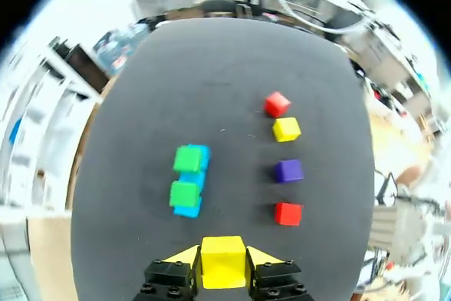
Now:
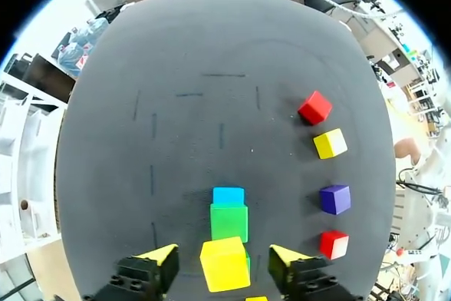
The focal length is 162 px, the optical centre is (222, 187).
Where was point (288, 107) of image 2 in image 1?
[257, 106]
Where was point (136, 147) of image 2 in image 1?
[150, 121]
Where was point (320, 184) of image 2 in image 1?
[274, 160]
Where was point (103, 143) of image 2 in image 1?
[130, 117]
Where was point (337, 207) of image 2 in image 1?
[286, 174]
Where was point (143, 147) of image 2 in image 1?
[155, 121]
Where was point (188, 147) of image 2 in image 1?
[182, 124]
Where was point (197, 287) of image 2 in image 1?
[163, 227]
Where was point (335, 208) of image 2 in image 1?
[283, 174]
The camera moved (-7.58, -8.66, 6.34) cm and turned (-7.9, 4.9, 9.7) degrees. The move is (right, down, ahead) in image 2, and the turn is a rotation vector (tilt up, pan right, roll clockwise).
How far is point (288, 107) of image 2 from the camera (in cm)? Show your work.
Match in image 1: (257, 106)
Lens distortion: too large to triangulate
Estimated depth ≈ 18.5 cm
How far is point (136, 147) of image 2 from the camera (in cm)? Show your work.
Match in image 1: (150, 121)
Lens distortion: too large to triangulate
Estimated depth ≈ 18.0 cm
